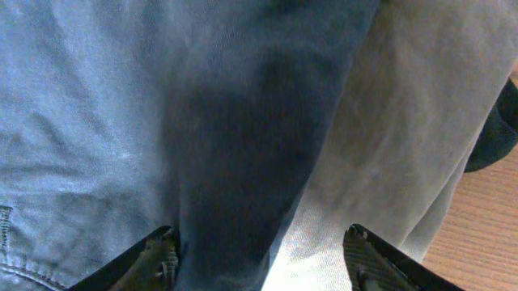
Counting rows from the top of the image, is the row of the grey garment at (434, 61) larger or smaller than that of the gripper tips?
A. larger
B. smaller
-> B. smaller
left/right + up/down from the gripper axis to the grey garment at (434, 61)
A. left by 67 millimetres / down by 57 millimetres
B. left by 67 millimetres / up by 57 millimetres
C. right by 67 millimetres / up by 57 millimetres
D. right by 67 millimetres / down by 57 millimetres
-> C. right by 67 millimetres / up by 57 millimetres
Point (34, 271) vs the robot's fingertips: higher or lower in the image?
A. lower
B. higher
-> A. lower
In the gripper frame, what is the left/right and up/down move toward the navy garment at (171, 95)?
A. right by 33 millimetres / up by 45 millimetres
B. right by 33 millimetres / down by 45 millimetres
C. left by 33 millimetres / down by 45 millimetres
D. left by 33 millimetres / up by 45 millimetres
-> D. left by 33 millimetres / up by 45 millimetres
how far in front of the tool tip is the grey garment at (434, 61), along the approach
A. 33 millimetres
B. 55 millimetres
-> A. 33 millimetres
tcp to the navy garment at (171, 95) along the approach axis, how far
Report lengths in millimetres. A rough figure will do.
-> 27 millimetres
